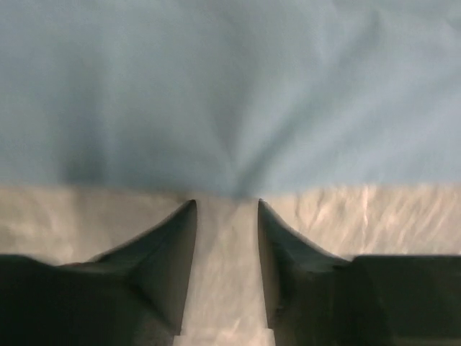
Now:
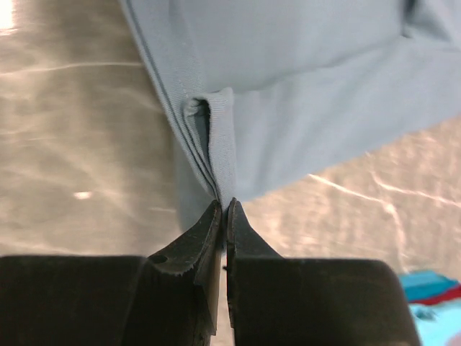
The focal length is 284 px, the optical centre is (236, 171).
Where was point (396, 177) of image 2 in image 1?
out of view
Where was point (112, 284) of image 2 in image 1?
on the gripper
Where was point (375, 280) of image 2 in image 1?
on the gripper
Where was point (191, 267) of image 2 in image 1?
on the gripper
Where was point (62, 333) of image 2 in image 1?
on the gripper
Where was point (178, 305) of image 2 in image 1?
on the gripper
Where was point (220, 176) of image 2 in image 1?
moved
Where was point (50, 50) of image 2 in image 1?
out of view
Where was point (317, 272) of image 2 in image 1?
on the gripper
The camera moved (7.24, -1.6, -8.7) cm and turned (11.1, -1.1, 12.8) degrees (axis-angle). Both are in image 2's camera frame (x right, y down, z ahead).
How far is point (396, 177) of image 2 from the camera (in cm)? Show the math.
Match in image 1: out of view, so can't triangulate
Depth by eye ≈ 36.3 cm
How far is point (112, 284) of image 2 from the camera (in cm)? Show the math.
Match in image 1: it moves with the camera, so can't triangulate
Depth by eye ≈ 3.2 cm
